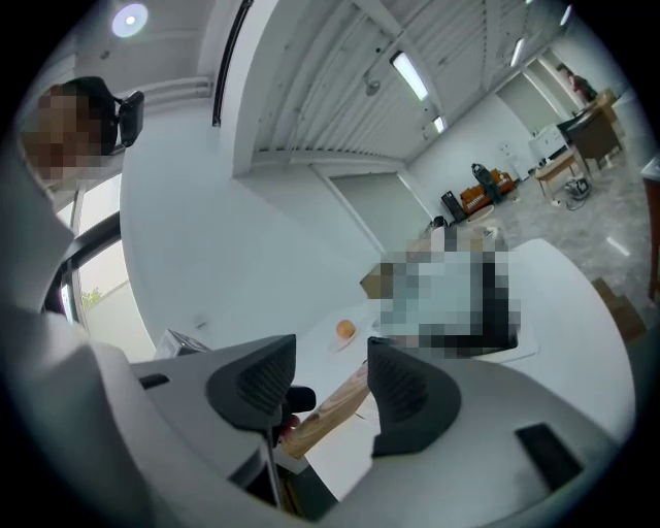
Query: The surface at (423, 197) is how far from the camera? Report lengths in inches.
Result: 181.3 inches
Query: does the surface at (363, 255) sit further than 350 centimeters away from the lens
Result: no
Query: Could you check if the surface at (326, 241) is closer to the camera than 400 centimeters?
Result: yes
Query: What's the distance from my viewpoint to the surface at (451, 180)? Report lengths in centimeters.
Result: 406.5 centimeters
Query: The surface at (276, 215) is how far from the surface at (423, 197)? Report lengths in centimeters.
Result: 511.3 centimeters
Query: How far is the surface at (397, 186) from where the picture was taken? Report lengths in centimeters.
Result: 411.2 centimeters
